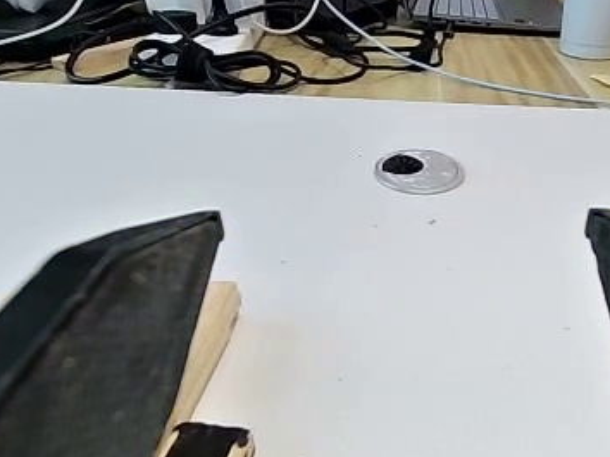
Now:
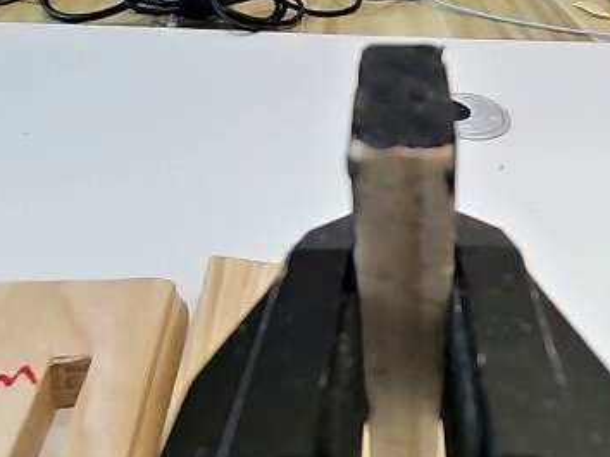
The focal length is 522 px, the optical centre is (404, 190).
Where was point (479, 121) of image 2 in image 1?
[429, 176]
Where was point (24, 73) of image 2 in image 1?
[10, 121]
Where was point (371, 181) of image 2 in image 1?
moved
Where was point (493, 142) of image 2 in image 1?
[437, 196]
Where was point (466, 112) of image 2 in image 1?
[418, 167]
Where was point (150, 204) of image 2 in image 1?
[43, 236]
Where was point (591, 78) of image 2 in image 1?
[576, 141]
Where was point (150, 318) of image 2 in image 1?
out of view
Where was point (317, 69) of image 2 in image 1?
[282, 125]
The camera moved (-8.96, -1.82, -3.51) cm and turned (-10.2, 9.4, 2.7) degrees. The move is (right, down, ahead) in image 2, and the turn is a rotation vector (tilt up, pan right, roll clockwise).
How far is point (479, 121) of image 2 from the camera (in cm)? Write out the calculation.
In image 1: (429, 176)
Lens distortion: small
With the camera's turn undone = (429, 176) rotated by (10.2, -9.4, -2.7) degrees = (340, 82)
Parallax in x = 340 - 479 = -139 px
Pixels from centre = 340 - 404 = -64 px
Depth = (focal length · move right - pixels from centre · move ahead) / parallax = (522 · (-8.96) - (-64) · (-3.51)) / (-139) = (-4677.12 - 224.64) / (-139) = -4901.76 / (-139) = 35.3 cm
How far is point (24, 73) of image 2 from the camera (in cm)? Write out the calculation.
In image 1: (10, 121)
Lens distortion: small
With the camera's turn undone = (10, 121) rotated by (10.2, -9.4, -2.7) degrees = (-173, 28)
Parallax in x = -173 - 24 = -197 px
Pixels from centre = -173 - 404 = -577 px
Depth = (focal length · move right - pixels from centre · move ahead) / parallax = (522 · (-8.96) - (-577) · (-3.51)) / (-197) = (-4677.12 - 2025.27) / (-197) = -6702.39 / (-197) = 34.0 cm
